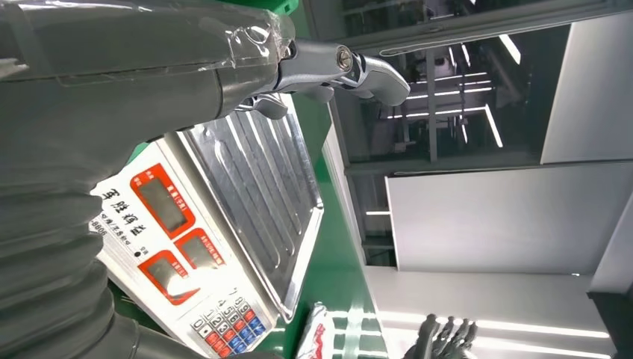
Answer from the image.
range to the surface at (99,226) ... 23.8 cm
